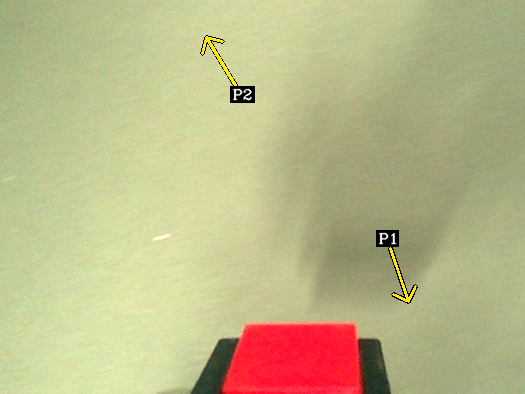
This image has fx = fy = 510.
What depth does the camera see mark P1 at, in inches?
8.2

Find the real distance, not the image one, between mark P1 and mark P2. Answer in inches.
5.3

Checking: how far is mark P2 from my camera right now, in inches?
7.9

